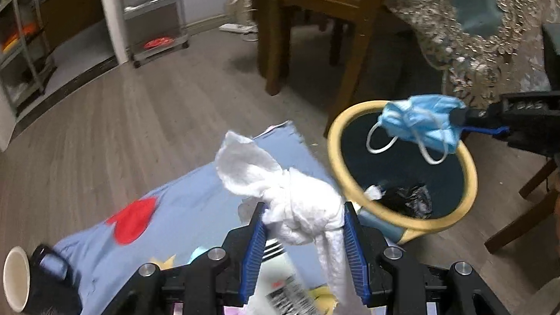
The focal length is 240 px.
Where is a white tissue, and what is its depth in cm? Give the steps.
Pixel: (304, 210)
Opposite edges: (282, 242), (340, 196)
Apparent size = sqrt((340 - 282)^2 + (242 - 196)^2) = 74 px
Actual size ≈ 3.7 cm
Depth = focal length * actual size / apparent size = 240 * 3.7 / 74 = 12.0 cm
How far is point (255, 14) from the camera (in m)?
0.779
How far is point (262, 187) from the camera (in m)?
0.116
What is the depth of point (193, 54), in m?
1.077
